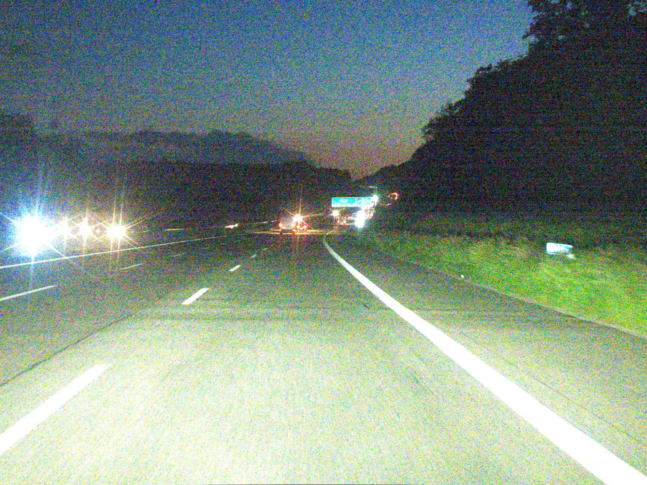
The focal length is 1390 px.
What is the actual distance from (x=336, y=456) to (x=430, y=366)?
19.7ft

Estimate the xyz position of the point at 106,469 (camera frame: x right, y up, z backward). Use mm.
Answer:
(-1353, -1407, -8611)

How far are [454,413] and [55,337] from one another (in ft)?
26.4

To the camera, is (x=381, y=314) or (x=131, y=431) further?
(x=381, y=314)

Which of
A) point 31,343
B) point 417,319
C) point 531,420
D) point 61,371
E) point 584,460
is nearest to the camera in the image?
point 584,460

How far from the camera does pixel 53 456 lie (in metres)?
9.07

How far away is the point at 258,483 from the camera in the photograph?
814 cm

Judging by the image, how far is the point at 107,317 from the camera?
21.9m

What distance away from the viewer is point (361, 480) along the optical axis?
836 centimetres

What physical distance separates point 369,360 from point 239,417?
4.89m

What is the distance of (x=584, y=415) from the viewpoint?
11391 millimetres

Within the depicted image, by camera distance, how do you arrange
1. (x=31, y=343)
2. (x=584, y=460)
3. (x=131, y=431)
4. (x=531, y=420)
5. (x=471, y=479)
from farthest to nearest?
(x=31, y=343), (x=531, y=420), (x=131, y=431), (x=584, y=460), (x=471, y=479)

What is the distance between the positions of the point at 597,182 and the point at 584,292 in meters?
20.3

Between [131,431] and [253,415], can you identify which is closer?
[131,431]

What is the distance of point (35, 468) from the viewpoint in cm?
856

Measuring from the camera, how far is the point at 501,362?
1565 centimetres

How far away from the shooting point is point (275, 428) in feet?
34.1

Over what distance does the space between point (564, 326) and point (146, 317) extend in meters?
6.55

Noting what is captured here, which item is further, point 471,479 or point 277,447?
point 277,447

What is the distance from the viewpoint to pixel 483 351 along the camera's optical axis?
17.1 meters

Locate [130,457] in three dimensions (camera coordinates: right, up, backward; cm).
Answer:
(-126, -139, -904)

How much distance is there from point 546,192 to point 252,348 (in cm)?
3921

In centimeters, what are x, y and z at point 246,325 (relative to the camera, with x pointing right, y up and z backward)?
(-113, -122, -2034)
